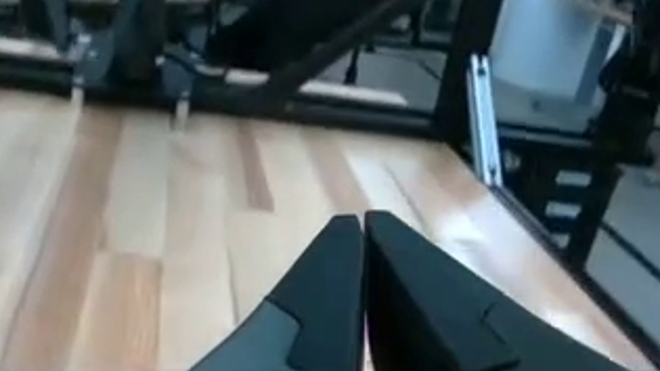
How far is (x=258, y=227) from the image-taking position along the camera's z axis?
0.519 m

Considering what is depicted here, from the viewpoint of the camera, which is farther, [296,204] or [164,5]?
[296,204]

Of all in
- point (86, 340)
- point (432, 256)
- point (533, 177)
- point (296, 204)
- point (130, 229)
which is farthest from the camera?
point (533, 177)

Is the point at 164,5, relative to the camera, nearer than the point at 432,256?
No

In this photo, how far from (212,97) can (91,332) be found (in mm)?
390

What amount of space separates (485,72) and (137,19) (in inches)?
17.02

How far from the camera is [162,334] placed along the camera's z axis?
382mm

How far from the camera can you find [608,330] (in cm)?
48.8

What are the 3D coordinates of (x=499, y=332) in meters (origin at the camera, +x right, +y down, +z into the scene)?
(0.016, 0.014, 0.068)

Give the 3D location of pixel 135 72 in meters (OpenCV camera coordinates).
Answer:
(-0.205, -0.119, 0.695)

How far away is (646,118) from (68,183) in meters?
0.655

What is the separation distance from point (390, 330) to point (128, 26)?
43.3cm

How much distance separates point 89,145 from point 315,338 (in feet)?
1.846

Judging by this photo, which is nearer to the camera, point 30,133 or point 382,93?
point 30,133

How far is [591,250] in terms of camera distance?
871mm

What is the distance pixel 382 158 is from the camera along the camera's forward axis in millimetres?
706

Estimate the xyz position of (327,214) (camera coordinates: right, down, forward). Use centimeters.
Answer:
(-0.3, 2.3, 56.2)

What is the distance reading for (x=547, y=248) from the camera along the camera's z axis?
1.933 ft

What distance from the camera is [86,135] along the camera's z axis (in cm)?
60.3

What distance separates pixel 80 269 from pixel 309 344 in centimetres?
38.9

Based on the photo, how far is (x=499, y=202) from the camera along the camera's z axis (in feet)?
2.173

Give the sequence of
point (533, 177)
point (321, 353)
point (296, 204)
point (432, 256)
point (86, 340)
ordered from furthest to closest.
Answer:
1. point (533, 177)
2. point (296, 204)
3. point (86, 340)
4. point (432, 256)
5. point (321, 353)

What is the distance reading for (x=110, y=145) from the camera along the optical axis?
0.595 m
